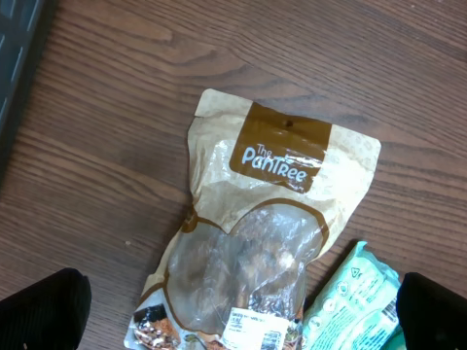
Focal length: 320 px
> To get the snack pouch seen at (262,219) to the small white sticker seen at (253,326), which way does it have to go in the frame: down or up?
Down
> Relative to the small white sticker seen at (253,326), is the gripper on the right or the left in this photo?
Left
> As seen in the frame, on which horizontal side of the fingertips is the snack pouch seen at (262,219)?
Right
